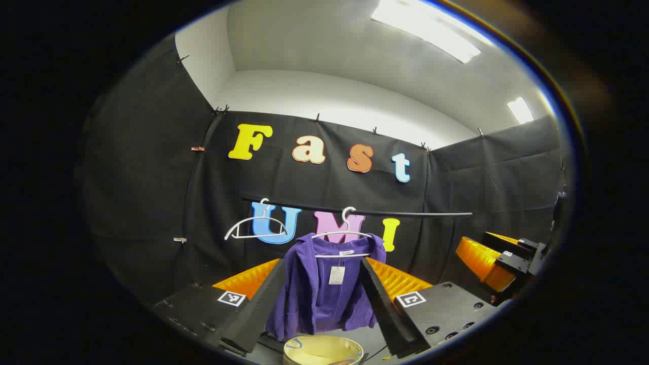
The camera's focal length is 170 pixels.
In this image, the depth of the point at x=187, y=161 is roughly 82.6 centimetres.
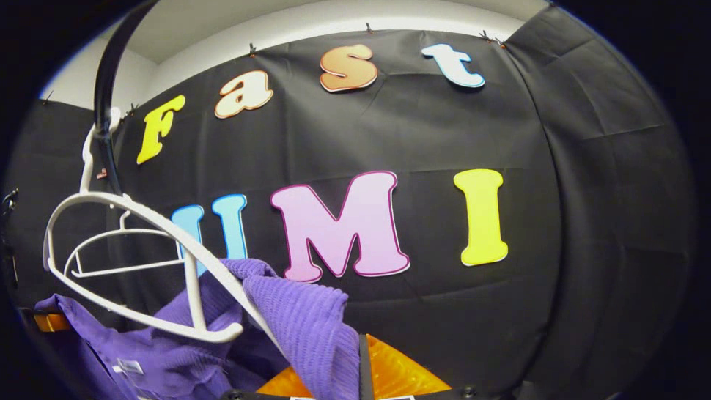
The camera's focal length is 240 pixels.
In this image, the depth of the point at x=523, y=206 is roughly 55.3 centimetres.
